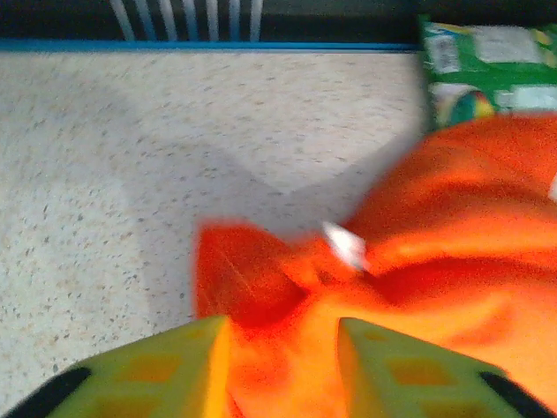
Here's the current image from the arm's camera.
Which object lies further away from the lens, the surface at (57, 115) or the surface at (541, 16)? The surface at (541, 16).
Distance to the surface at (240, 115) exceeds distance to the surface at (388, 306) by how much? 9.1 cm.
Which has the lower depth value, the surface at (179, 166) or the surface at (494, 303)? The surface at (494, 303).
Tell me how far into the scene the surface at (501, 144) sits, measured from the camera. 27.2 cm.
